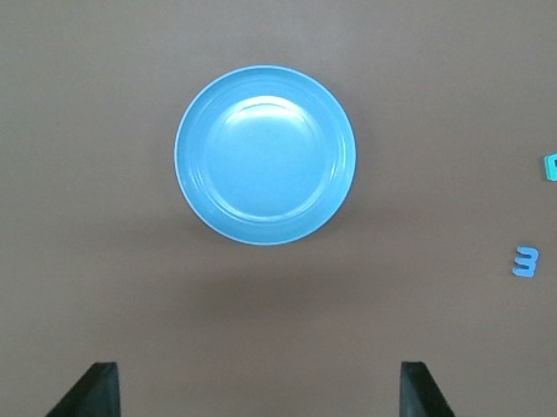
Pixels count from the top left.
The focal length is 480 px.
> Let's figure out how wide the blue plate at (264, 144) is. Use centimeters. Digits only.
19.6
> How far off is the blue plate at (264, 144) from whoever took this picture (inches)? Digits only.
21.2
